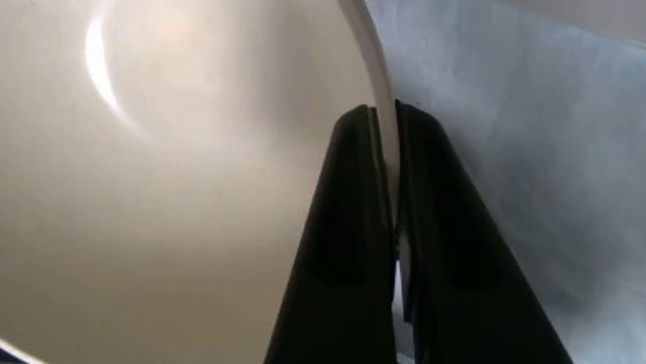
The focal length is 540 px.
Question: Is the camera closer to the point at (514, 90) than to the point at (205, 119)?
Answer: No.

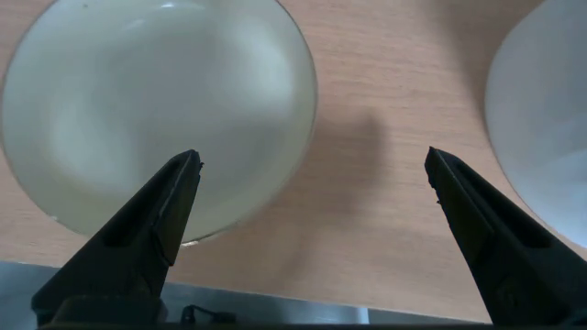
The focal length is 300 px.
Question: Is the camera closer to the point at (393, 162) than to the point at (543, 289)?
Answer: No.

